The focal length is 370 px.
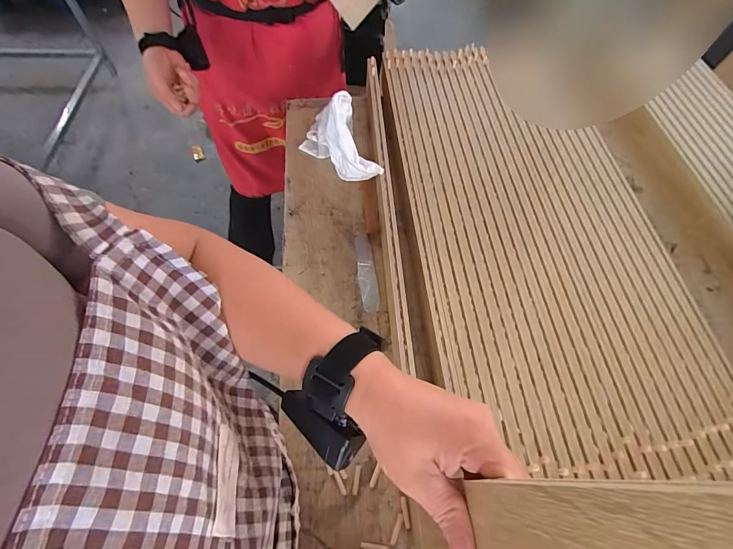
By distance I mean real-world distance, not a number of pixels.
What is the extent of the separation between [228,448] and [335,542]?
234 mm

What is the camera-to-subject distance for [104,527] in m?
0.160

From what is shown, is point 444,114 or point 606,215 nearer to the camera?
point 606,215

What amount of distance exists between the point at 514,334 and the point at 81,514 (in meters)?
0.423

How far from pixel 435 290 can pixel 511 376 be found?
5.33 inches

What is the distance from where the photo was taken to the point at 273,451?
0.309 meters

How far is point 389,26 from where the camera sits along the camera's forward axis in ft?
6.299

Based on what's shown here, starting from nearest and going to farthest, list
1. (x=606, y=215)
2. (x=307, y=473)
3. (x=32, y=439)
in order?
(x=32, y=439), (x=307, y=473), (x=606, y=215)

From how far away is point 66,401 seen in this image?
0.164 m

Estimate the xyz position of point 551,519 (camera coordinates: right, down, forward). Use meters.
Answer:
(0.068, 0.090, 0.135)

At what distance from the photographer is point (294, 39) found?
2.552ft

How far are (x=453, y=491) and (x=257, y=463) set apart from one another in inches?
6.12

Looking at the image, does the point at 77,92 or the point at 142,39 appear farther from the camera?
the point at 77,92

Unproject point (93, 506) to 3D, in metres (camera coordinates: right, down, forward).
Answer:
(-0.118, 0.101, 0.159)

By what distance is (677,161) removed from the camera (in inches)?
22.97

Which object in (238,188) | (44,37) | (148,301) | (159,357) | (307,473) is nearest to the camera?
(159,357)

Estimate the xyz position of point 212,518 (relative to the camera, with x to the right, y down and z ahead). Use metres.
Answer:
(-0.089, 0.141, 0.212)

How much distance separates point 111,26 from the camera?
6.709 feet

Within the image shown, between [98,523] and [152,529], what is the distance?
0.025 meters

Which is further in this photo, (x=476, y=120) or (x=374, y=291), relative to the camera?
(x=476, y=120)

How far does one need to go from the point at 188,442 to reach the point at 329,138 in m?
0.502

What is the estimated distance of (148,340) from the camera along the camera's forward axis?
0.205 m

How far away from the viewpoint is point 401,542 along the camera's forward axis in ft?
1.295
